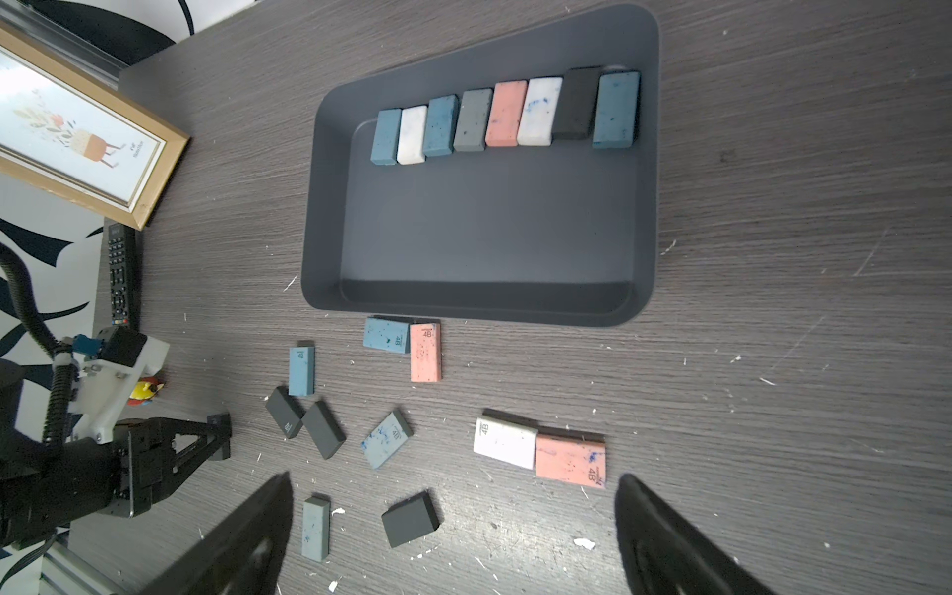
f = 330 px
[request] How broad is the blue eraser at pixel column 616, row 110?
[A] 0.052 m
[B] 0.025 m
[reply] B
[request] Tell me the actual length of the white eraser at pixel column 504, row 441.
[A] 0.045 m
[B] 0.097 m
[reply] A
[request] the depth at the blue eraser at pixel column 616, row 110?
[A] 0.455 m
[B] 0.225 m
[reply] B
